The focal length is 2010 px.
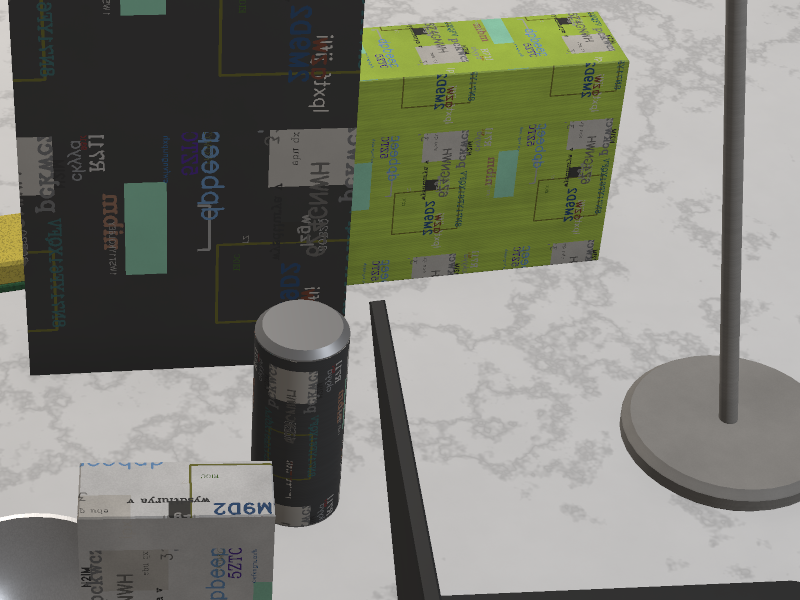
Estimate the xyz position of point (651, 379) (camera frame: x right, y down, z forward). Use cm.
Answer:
(16.0, 5.1, 127.9)

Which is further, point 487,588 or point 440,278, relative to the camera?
point 440,278

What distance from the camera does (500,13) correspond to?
5.487 ft

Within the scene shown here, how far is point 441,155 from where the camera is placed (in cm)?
131.6

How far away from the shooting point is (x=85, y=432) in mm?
1230

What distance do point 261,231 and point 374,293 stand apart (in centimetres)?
15.4

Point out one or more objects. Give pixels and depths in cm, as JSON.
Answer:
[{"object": "box", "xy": [483, 145], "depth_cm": 132.0}]

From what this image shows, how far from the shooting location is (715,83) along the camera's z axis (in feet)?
5.271

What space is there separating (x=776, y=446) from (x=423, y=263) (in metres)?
0.278

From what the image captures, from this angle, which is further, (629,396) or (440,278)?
(440,278)

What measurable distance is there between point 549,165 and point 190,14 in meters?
0.315

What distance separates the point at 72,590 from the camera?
1.111m

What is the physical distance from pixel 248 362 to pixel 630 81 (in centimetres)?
47.0

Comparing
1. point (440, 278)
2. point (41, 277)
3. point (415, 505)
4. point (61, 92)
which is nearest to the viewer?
point (415, 505)

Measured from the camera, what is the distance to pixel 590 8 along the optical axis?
1689mm

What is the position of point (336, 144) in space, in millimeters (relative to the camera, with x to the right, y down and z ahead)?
(-38, -92, 1196)

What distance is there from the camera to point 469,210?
1350 millimetres

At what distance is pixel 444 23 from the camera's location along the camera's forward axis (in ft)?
4.359
